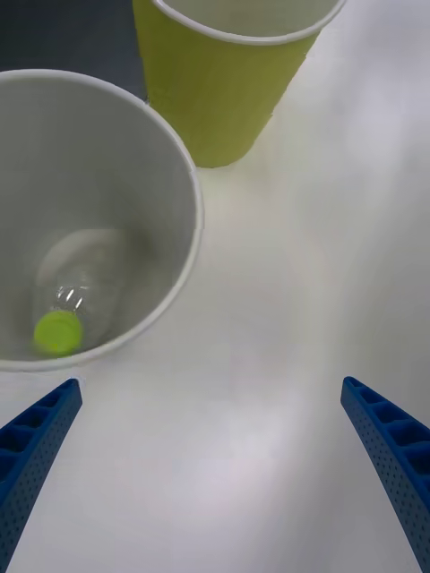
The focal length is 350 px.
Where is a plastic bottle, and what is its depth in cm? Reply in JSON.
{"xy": [78, 291], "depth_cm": 44.1}
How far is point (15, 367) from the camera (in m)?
0.200
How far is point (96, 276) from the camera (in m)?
0.448
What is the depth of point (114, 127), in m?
0.283
